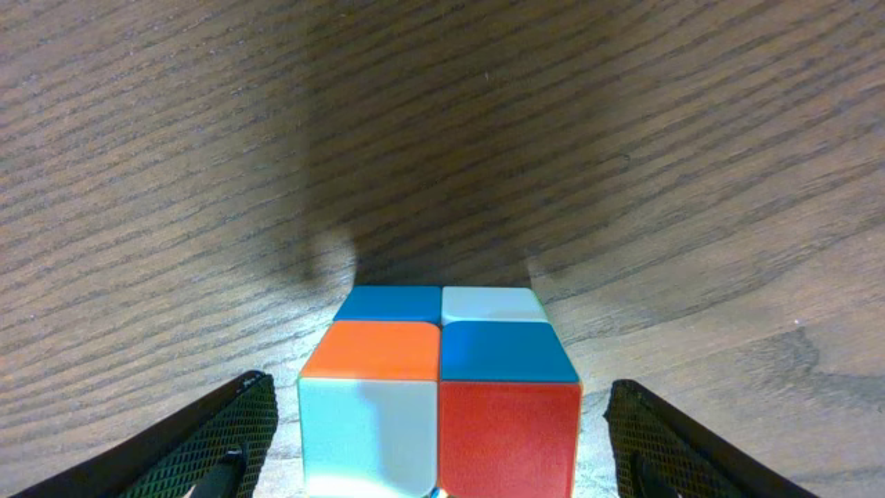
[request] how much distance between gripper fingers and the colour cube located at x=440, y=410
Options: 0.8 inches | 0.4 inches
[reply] 0.8 inches
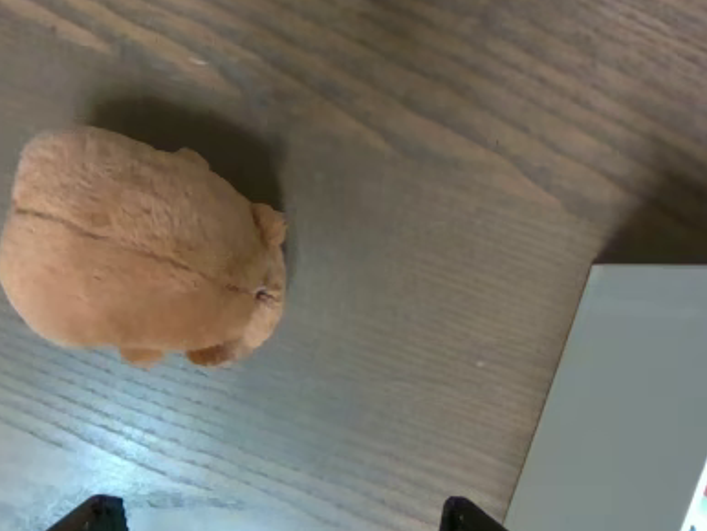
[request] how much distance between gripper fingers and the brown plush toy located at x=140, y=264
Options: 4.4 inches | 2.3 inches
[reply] 4.4 inches
